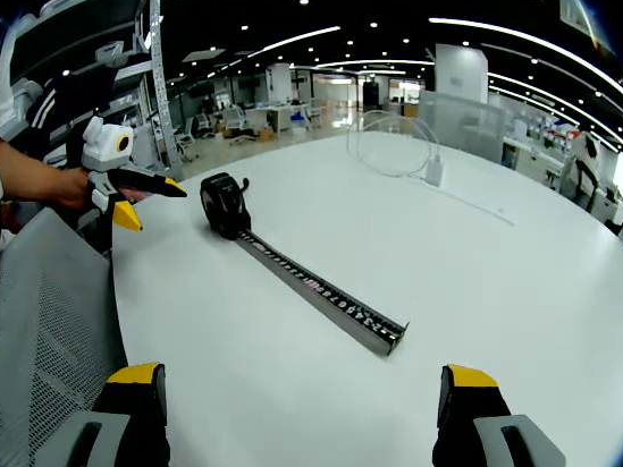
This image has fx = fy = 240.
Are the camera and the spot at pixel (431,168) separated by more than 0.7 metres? no
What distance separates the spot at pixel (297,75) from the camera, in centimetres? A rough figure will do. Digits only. 498
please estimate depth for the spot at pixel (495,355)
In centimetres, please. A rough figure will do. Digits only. 15
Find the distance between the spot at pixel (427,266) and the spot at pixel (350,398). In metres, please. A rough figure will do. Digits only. 0.17
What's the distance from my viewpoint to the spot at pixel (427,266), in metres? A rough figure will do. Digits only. 0.25
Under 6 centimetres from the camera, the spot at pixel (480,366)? no
